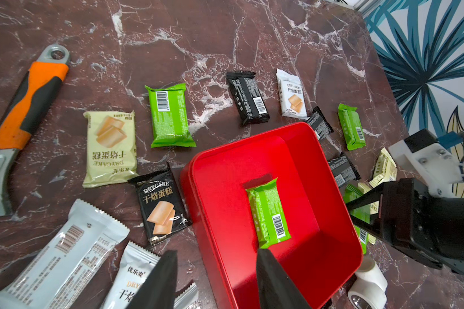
[request] Given the gripper's current pointing direction, how far ahead of the fingertips is the white pipe elbow? Reply in plain English.
[reply] Along the gripper's pointing direction, the white pipe elbow lies ahead of the fingertips by 9.7 cm.
[request] What forward distance along the tool axis separates the fingertips from the storage box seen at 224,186? Reply in plain English.
[reply] The axial distance from the jaws to the storage box is 14.2 cm.
[request] Aligning with the white pipe elbow. Lateral correction? Vertical correction? Reply in plain English.
[reply] The end effector points straight at the white pipe elbow after shifting 21.8 cm right and 19.8 cm down.
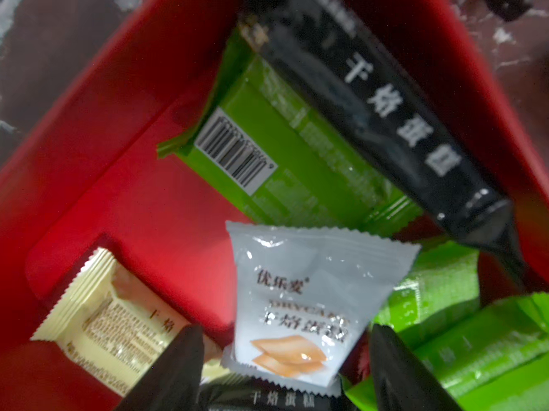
[request] Given the gripper's current pointing direction, how far ahead of the fingertips is the white packet seen at 307,297? Reply in plain English.
[reply] Along the gripper's pointing direction, the white packet seen at 307,297 lies ahead of the fingertips by 0.7 cm.
[request] Aligning with the white packet seen at 307,297. Lateral correction? Vertical correction? Reply in plain English.
[reply] The end effector points straight at the white packet seen at 307,297 after shifting 0.7 cm right and 1.1 cm up.
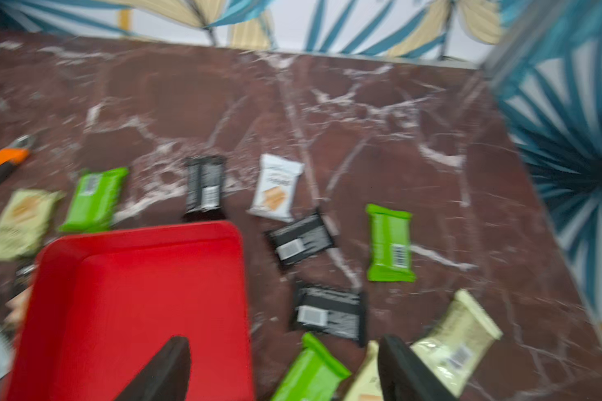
[request] Given the gripper's current pointing direction, how far ahead of the fingertips is the cream packet seen at 458,341? Reply in plain English.
[reply] Along the gripper's pointing direction, the cream packet seen at 458,341 lies ahead of the fingertips by 13.1 cm.
